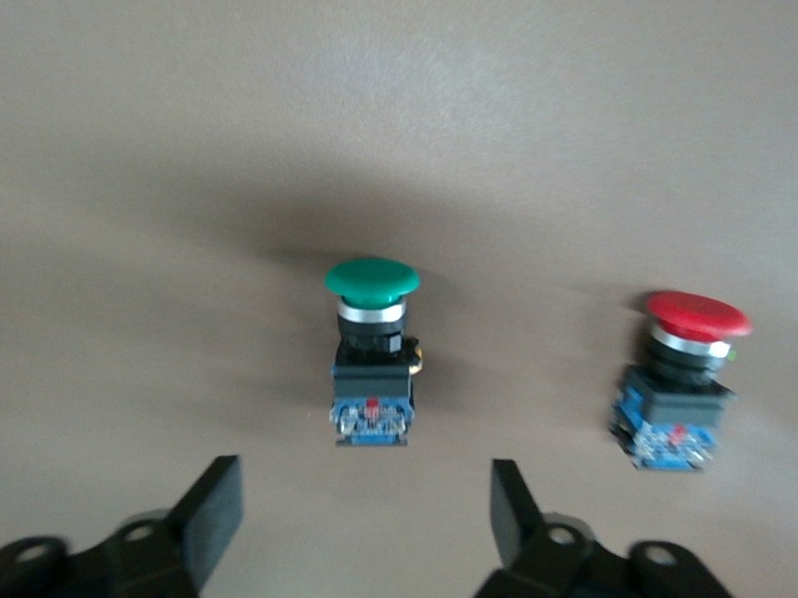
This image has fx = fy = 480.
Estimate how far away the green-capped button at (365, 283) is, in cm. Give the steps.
Physical span ≈ 3.9 cm
Edges: (326, 283), (419, 283)
Span in the image = 419 − 326 = 93 px
Distance = focal length × physical span / span in the image = 480 × 3.9 / 93 = 20.1 cm
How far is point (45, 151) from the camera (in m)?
0.199
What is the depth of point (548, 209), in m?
0.210
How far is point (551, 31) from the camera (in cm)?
19.0
